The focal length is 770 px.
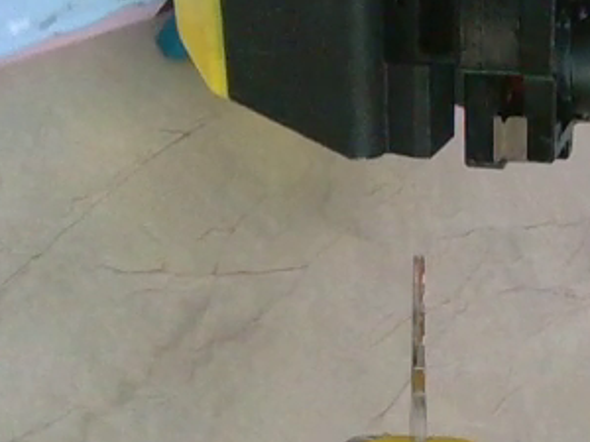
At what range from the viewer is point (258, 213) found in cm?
22.5

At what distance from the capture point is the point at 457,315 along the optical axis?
259 mm

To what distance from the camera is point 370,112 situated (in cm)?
15.5

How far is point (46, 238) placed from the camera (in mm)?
190

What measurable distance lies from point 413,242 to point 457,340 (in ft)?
0.12

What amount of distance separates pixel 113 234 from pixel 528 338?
15.5 centimetres

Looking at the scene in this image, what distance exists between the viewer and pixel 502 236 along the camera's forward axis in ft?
0.93

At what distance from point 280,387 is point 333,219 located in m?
0.06

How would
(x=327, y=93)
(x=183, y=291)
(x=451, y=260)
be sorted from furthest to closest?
(x=451, y=260), (x=183, y=291), (x=327, y=93)

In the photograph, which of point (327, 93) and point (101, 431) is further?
point (101, 431)

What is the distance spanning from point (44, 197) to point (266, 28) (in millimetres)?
70

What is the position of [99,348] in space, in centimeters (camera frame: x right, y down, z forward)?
(-4.5, 3.0, 18.9)

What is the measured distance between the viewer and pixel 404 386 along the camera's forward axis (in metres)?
0.24

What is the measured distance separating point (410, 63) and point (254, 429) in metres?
0.11

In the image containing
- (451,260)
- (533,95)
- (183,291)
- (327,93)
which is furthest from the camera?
(451,260)

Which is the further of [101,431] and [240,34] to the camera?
[101,431]

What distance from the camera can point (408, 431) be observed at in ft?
0.76

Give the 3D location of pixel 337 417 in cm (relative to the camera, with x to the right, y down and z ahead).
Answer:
(1.2, 5.5, 22.0)

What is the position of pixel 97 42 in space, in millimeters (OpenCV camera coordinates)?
(-51, -47, 212)

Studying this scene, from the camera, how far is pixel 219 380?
204 mm

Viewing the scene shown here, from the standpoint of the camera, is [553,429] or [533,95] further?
[553,429]

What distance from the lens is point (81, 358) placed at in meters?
0.19
